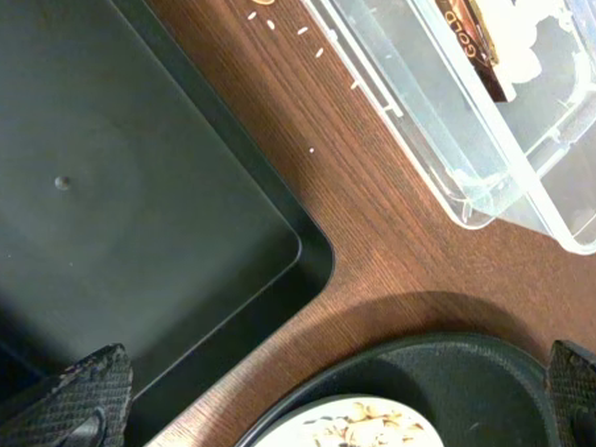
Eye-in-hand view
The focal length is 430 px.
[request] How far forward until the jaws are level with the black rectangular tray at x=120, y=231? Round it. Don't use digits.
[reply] fifteen centimetres
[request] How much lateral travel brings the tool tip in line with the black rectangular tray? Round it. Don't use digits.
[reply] thirteen centimetres left
